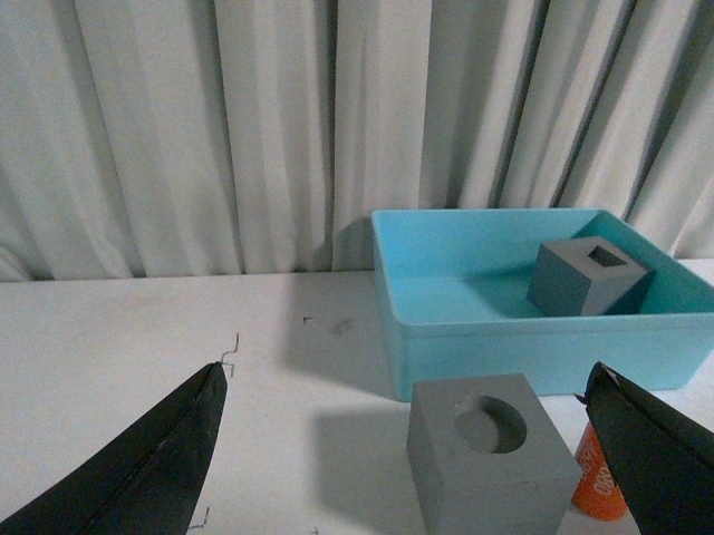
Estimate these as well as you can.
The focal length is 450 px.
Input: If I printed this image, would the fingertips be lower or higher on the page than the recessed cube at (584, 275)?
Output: The fingertips are lower in the image.
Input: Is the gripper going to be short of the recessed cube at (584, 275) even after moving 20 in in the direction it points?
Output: No.
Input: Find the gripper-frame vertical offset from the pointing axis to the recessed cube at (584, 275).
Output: It's 6.8 in down in the gripper's frame.
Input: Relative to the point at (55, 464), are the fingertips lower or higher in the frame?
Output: The fingertips are higher in the frame.
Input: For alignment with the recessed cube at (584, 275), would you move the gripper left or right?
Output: Confirmed: right.
